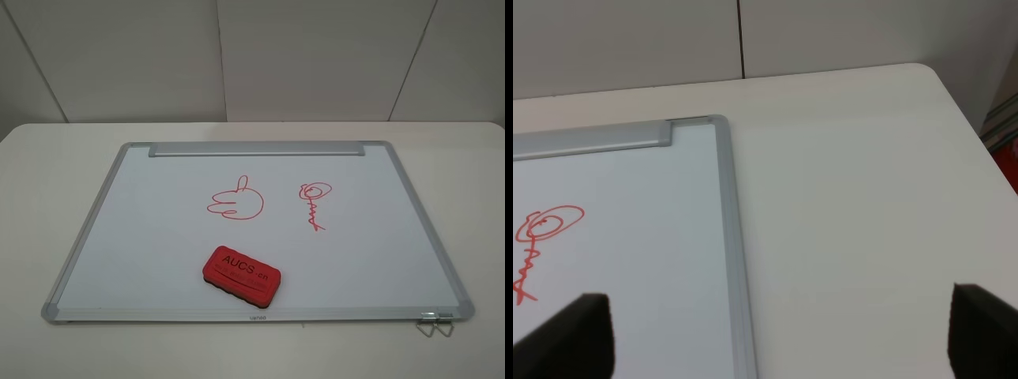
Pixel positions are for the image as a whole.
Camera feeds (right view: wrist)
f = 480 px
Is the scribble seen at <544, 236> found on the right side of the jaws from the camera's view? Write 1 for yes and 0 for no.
0

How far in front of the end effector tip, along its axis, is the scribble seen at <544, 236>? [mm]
about 325 millimetres

